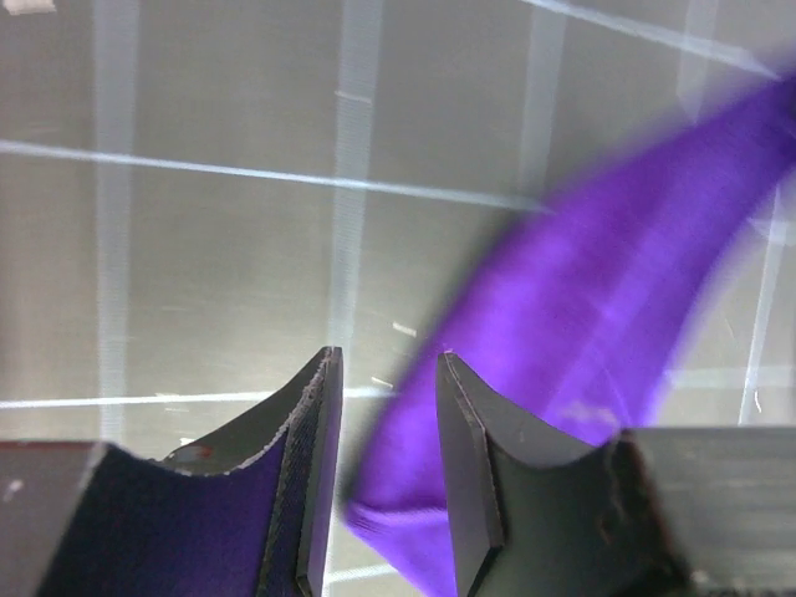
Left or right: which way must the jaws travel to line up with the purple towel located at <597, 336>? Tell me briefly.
Right for the purple towel located at <597, 336>.

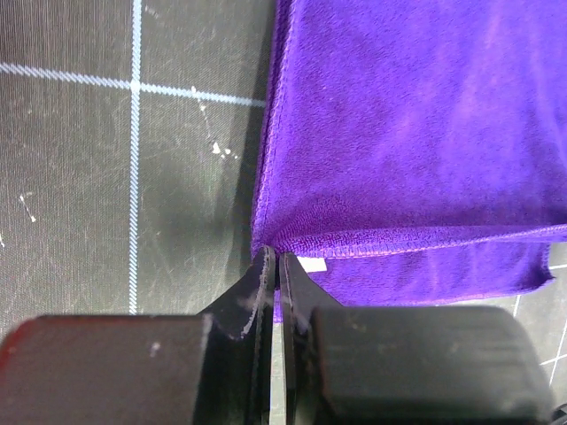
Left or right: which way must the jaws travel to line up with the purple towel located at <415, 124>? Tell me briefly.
Right for the purple towel located at <415, 124>.

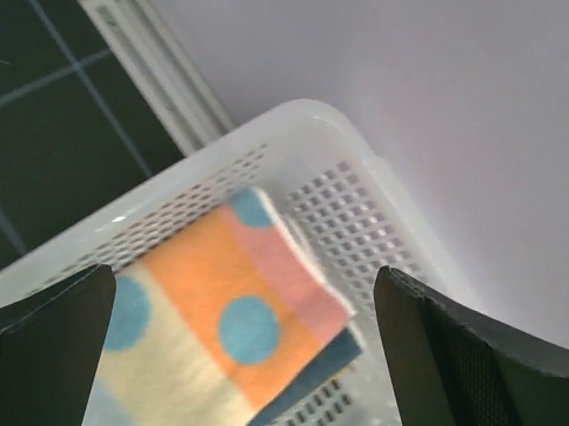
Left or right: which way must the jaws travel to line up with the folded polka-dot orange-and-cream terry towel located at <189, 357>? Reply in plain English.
Left for the folded polka-dot orange-and-cream terry towel located at <189, 357>.

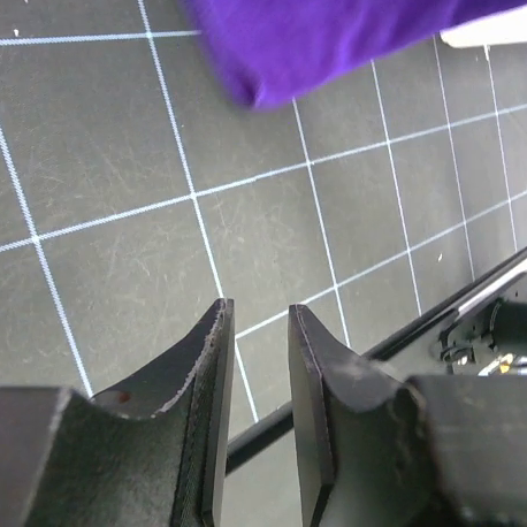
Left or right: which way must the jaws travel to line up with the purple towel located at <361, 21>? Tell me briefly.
Right for the purple towel located at <361, 21>.

